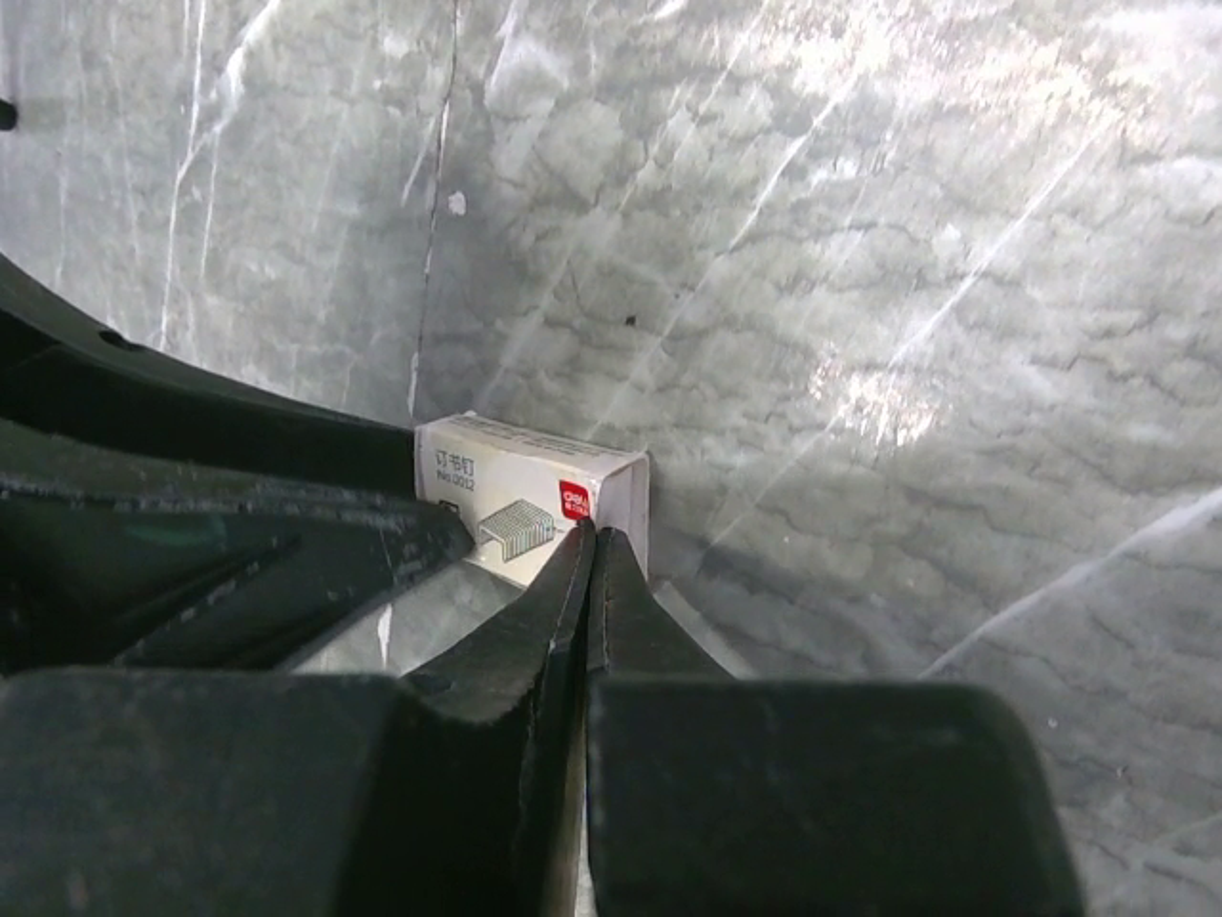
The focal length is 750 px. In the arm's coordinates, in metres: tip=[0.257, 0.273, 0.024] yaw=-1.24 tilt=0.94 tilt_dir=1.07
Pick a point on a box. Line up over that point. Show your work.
Box: at (520, 486)
Going straight down, the gripper lands at: (638, 533)
Gap right in the picture ≈ -0.017 m
Gap up in the picture ≈ 0.011 m
Picture right, in the arm's axes = (cos(yaw), sin(yaw)) = (cos(-1.24), sin(-1.24)) = (0.325, -0.946)
Picture up, in the arm's axes = (-sin(yaw), cos(yaw)) = (0.946, 0.325)
Move = gap right × picture right + gap up × picture up = -0.017 × (0.325, -0.946) + 0.011 × (0.946, 0.325) = (0.005, 0.020) m
New position = tip + move = (0.257, 0.273) + (0.005, 0.020) = (0.262, 0.293) m
Length of the move = √(0.005² + 0.020²) = 0.021 m
Lined up before moving (within 0.02 m)? 0.021 ≥ 0.02, so no
